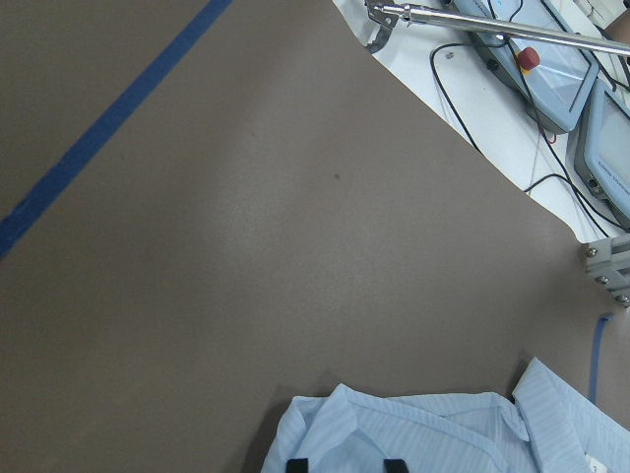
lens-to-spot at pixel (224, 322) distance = 22.8 cm
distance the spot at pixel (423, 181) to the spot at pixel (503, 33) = 37.6 cm
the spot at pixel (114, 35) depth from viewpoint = 24.3 cm
